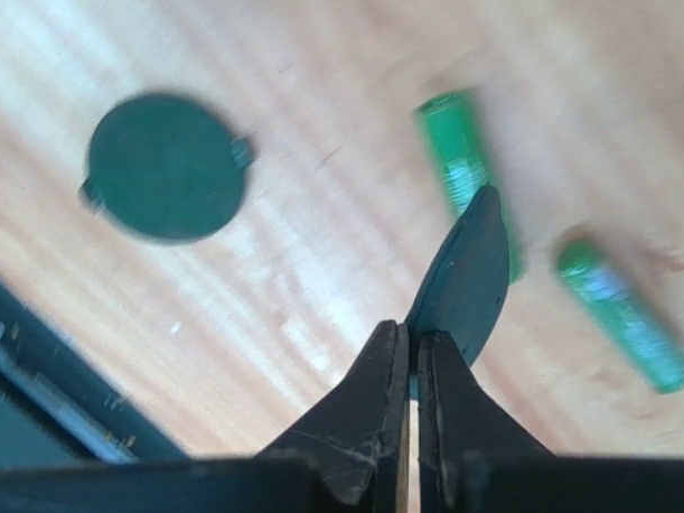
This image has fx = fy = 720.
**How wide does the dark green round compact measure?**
2.1 inches

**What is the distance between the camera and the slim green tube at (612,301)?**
10.0 inches

